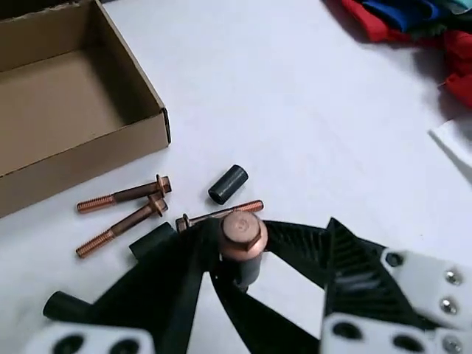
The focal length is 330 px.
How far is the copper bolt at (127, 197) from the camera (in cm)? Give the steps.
True span: about 7.2 cm
Edges: (84, 213), (169, 182)
Span in the image = sqrt((169 - 84)^2 + (213 - 182)^2) = 90 px
Depth = focal length * true span / span in the image = 330 * 7.2 / 90 = 26.4 cm
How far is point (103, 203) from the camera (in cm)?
26.6
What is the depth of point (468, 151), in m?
0.34
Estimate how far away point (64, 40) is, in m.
0.33
